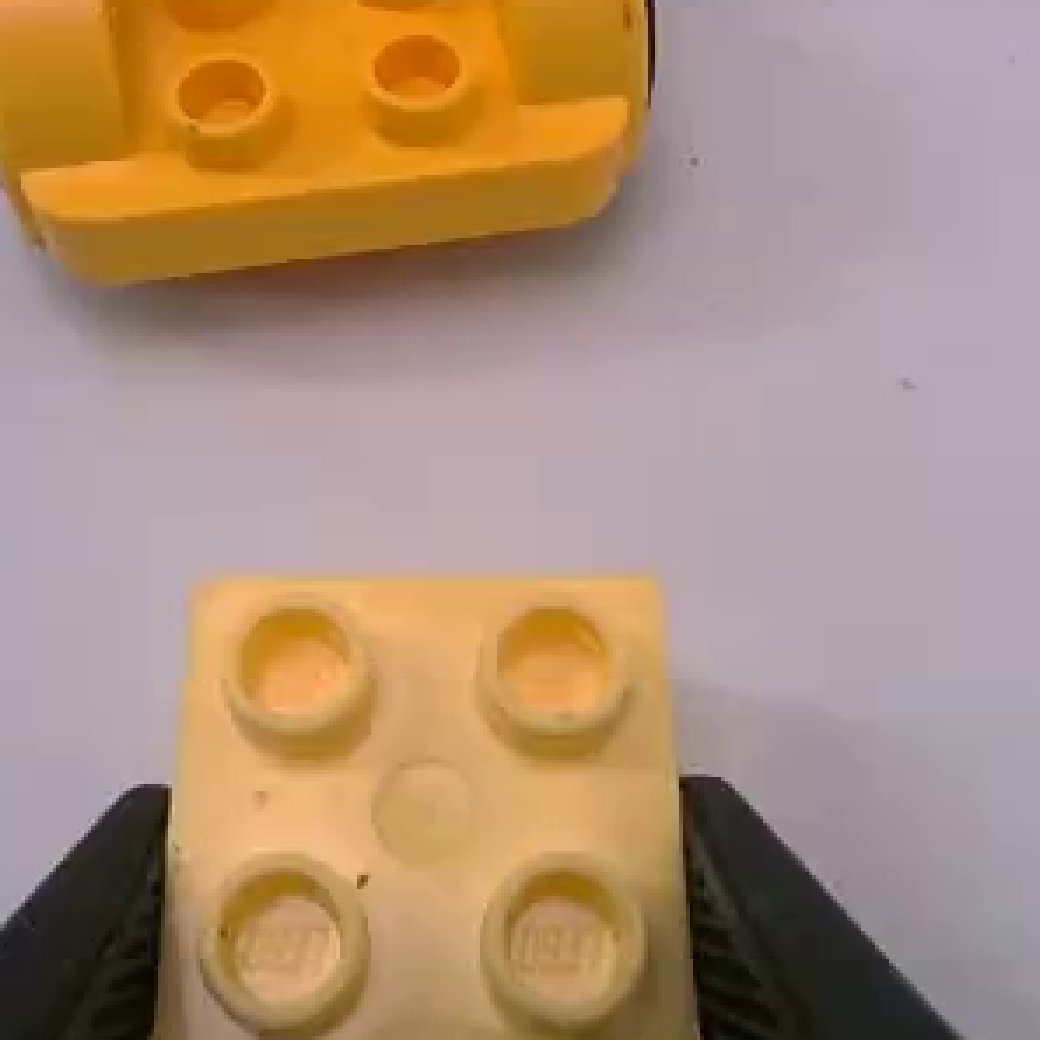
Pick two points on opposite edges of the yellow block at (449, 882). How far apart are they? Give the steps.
Real size ≈ 3.1 cm
Endpoints: (169, 882), (681, 882)
Size in the image = 681 - 169 = 512 px
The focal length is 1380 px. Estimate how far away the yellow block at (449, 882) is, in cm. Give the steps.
Distance = focal length * real size / size in the image = 1380 * 3.1 / 512 = 8.4 cm
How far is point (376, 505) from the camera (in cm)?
11.8
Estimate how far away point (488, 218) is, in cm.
11.7
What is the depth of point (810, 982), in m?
0.07
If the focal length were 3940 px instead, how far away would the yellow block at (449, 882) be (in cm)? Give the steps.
Distance = focal length * real size / size in the image = 3940 * 3.1 / 512 = 23.9 cm
